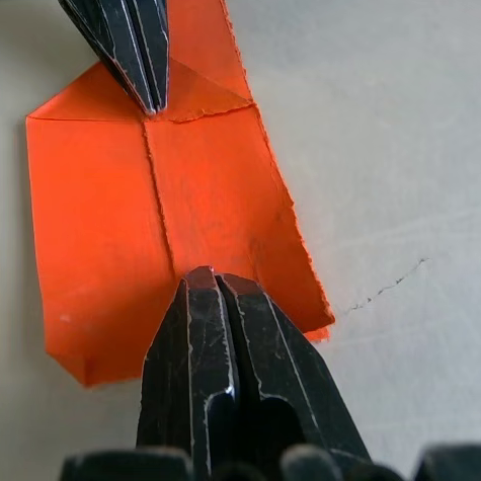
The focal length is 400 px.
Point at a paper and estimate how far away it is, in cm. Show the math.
Location: (143, 202)
Edges: (35, 239), (272, 157)
Size in pixels = sqrt((272 - 35)**2 + (239 - 157)**2) = 251 px
Actual size ~ 7.3 cm
Depth = focal length * actual size / size in pixels = 400 * 7.3 / 251 = 11.6 cm
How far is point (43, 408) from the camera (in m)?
0.091
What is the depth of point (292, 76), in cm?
13.5
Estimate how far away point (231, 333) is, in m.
0.071
